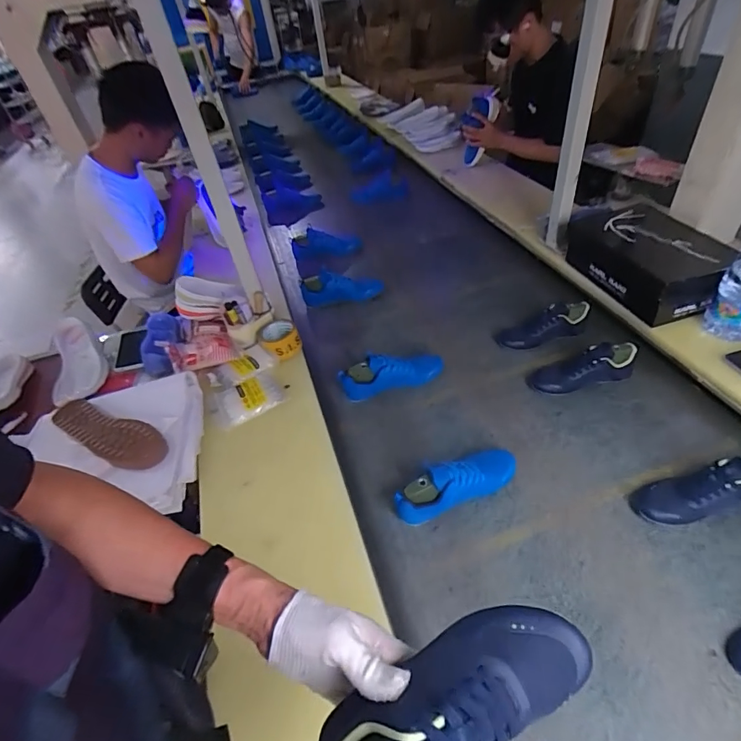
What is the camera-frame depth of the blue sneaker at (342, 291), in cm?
127.9
